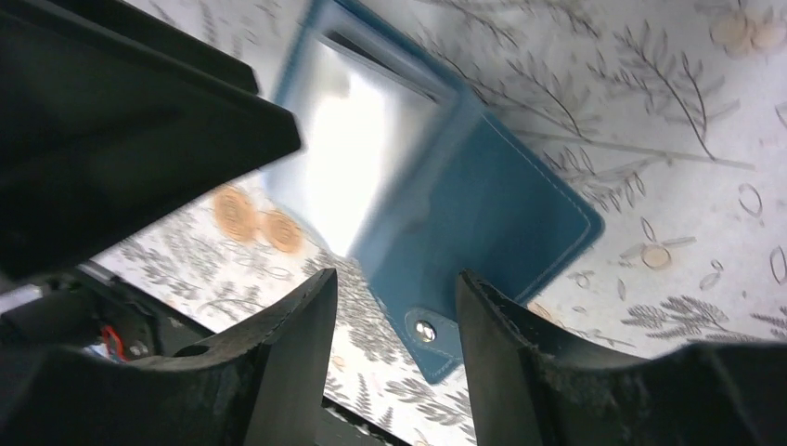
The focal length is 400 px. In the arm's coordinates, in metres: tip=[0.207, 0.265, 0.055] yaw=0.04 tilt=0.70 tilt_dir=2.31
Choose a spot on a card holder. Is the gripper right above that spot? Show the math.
Card holder: pixel (473, 209)
Where the gripper would land: (426, 250)
Offset right in the picture ≈ 0.020 m
Offset up in the picture ≈ 0.021 m
Picture right, in the arm's axes = (cos(yaw), sin(yaw)) = (cos(0.04), sin(0.04)) = (0.999, 0.040)
Picture up, in the arm's axes = (-sin(yaw), cos(yaw)) = (-0.040, 0.999)
Move = offset right × picture right + offset up × picture up = 0.020 × (0.999, 0.040) + 0.021 × (-0.040, 0.999) = (0.019, 0.022) m
Goal = tip + move = (0.207, 0.265) + (0.019, 0.022) = (0.226, 0.287) m
Length of the move = √(0.019² + 0.022²) = 0.029 m
Lined up (within 0.02 m)? 0.029 ≥ 0.02, so no
